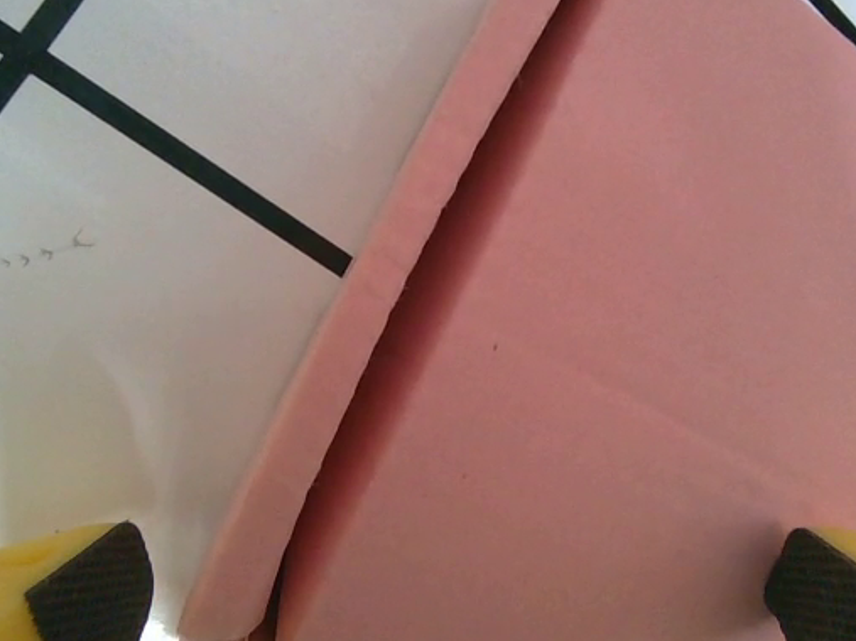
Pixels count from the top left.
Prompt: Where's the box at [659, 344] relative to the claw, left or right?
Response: Right.

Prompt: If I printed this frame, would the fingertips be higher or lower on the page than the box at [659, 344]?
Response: Lower.

